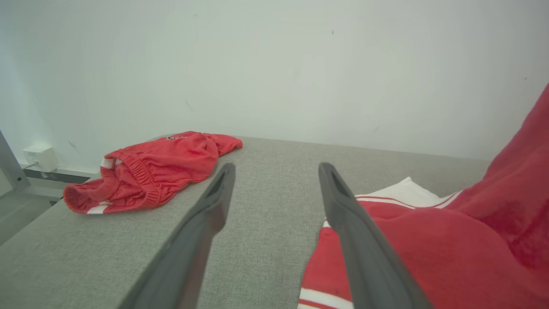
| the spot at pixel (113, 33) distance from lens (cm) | 54.5 |
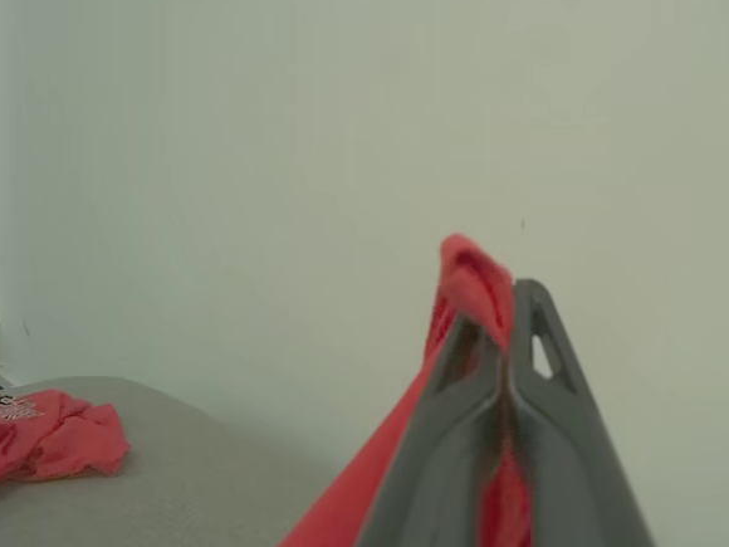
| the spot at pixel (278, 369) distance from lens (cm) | 77.0 |
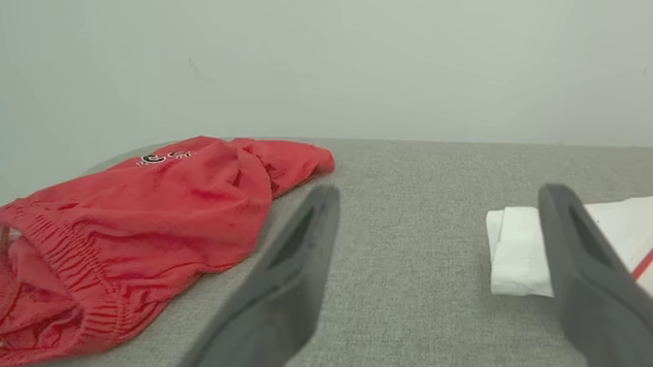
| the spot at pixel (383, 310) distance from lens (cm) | 26.2 |
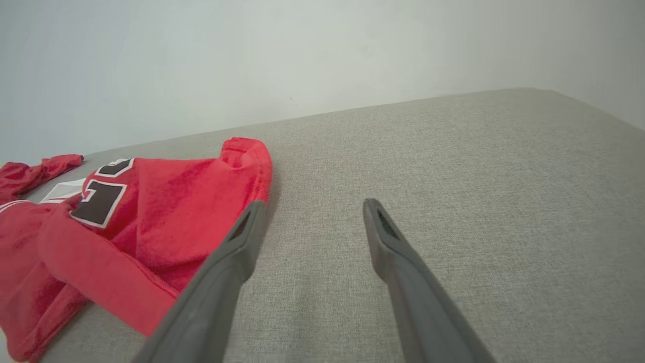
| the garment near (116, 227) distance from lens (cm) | 19.3 |
